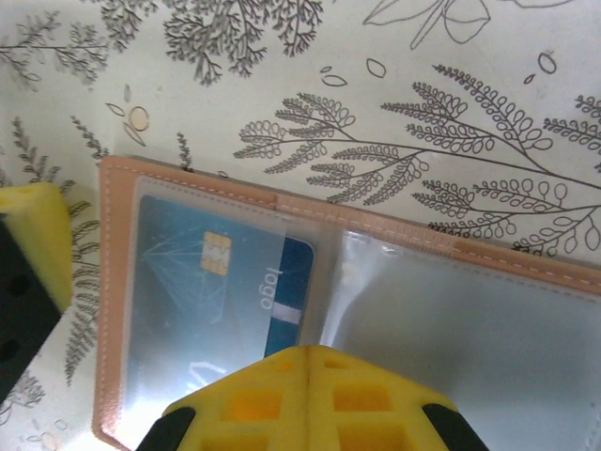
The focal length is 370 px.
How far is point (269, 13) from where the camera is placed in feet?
0.302

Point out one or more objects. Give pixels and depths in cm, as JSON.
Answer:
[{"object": "blue card", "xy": [216, 282], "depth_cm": 11.0}]

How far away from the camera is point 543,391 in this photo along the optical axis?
0.083 metres

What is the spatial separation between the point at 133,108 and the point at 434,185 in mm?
90

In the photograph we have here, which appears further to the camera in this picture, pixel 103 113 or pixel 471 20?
pixel 103 113

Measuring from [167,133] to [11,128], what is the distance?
7.0 centimetres

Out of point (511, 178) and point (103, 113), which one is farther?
point (103, 113)

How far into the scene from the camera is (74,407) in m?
0.145

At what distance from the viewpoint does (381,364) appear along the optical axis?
96mm

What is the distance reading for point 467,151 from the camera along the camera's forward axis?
0.081 m

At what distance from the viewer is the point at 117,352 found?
0.131 meters

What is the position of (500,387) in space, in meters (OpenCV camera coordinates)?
(0.047, 0.039, 0.086)

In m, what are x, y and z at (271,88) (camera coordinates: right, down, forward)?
(-0.008, -0.035, 0.095)

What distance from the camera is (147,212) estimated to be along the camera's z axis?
11.5cm

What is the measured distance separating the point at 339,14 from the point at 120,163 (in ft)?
0.259

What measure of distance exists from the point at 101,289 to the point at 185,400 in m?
0.080

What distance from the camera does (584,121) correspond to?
73mm
